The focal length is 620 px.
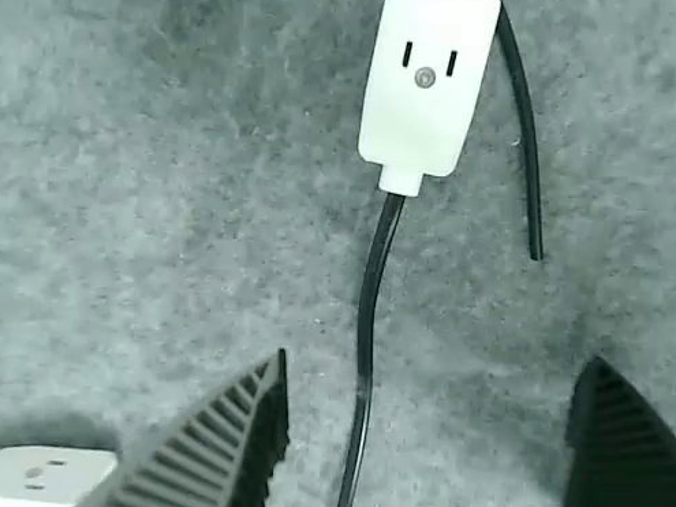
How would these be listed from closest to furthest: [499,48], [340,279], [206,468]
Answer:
[206,468], [499,48], [340,279]

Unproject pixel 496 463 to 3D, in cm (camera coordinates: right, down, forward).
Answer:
(5.7, 7.5, 21.8)

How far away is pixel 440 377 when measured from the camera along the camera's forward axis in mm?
211

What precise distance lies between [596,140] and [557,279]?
4.5 cm

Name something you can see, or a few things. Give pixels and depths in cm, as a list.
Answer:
- white outlet socket [426, 79]: 16.7 cm

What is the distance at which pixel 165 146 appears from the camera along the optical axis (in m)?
0.200

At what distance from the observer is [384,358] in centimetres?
21.2

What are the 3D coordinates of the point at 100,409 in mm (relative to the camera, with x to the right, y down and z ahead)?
(-88, 58, 230)

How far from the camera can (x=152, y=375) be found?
22.4 centimetres

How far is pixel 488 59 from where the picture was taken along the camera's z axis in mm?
183

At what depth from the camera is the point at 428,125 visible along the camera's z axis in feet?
0.555

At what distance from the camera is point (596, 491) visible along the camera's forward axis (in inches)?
3.33

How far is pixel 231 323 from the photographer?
8.44 inches

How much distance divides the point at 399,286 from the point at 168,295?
8.0 centimetres

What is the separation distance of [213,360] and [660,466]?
6.27 inches

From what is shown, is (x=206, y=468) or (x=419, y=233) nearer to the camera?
(x=206, y=468)

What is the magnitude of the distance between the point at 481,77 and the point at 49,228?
14.9 centimetres
